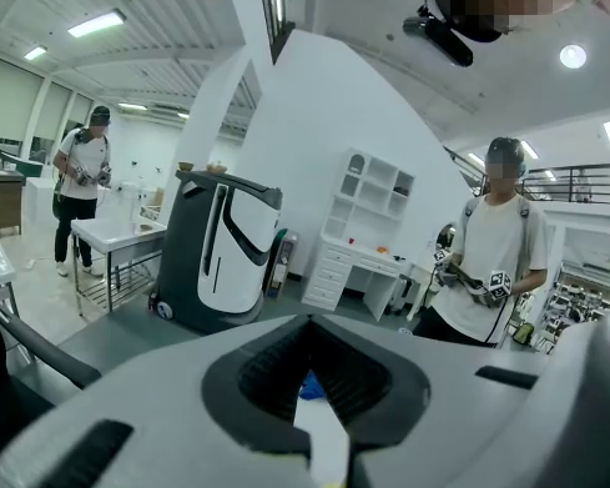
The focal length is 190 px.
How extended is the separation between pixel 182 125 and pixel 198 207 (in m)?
4.95

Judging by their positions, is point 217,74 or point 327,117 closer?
point 217,74

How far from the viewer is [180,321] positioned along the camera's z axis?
1.10 m

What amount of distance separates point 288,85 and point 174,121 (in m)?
3.96

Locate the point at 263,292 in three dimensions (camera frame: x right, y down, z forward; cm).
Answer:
(-41.9, 50.3, 189.5)

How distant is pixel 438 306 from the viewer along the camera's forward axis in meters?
0.76

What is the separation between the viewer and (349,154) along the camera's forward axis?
206.5 centimetres

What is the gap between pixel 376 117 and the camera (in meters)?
2.14

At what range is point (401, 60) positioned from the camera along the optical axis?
351.7 centimetres

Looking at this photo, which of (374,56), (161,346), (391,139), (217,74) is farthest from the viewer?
(374,56)

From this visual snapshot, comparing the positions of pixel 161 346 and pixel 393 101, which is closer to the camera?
pixel 161 346

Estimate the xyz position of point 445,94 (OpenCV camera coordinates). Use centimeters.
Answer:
(446.6, -457.0, 393.7)

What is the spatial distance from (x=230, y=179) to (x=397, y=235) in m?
2.21

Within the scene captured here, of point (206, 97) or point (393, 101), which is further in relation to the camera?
point (393, 101)

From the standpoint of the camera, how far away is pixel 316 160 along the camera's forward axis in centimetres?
222.6

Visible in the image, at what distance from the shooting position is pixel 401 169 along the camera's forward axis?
2128 mm

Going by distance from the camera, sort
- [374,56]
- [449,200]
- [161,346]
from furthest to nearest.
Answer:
1. [374,56]
2. [449,200]
3. [161,346]

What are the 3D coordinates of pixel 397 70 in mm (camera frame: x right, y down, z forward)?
(2838, -5191, 3947)

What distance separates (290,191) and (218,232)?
1.44m

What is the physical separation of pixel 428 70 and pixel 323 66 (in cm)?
431.3

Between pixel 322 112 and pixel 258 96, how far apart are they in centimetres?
94.7

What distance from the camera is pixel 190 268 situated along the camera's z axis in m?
1.04

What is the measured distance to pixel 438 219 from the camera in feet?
8.10
